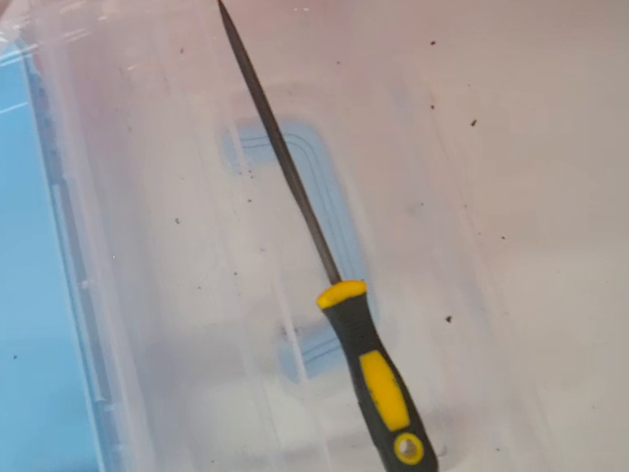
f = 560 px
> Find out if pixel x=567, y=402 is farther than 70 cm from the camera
no
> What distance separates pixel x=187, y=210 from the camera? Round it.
roughly 31 cm
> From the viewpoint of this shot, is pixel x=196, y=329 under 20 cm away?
no
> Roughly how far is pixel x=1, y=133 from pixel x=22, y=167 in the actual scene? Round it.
roughly 3 cm
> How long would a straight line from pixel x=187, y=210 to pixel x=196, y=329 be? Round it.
roughly 6 cm
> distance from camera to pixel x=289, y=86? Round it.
roughly 33 cm
